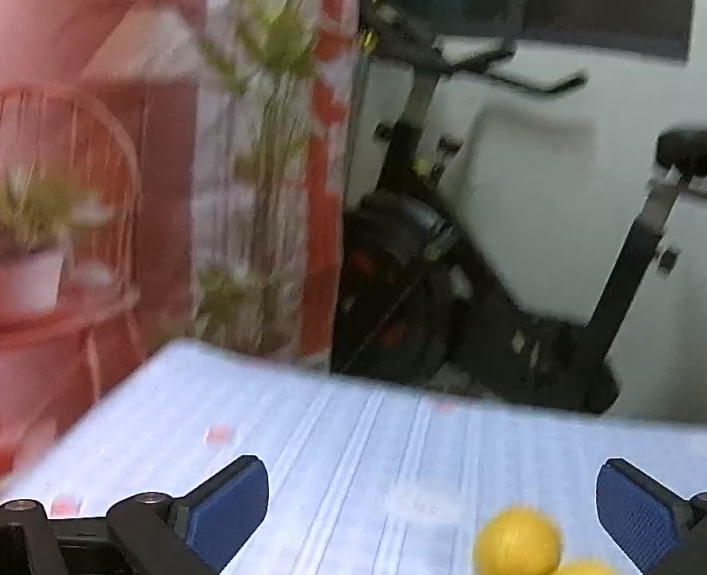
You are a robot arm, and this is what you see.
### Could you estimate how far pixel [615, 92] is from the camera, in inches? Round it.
55 inches

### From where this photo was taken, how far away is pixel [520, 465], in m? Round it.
0.46 meters

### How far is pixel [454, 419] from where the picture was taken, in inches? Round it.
21 inches

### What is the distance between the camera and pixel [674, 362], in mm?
1321 millimeters

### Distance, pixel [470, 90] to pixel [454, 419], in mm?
1325 millimeters

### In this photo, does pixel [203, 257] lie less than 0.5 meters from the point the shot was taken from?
no

